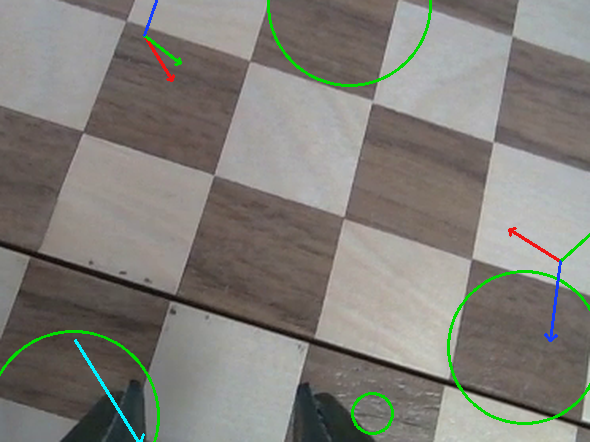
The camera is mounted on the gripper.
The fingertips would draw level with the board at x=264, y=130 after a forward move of 65 millimeters.
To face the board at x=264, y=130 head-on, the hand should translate 9 millimeters right and 26 millimeters up.
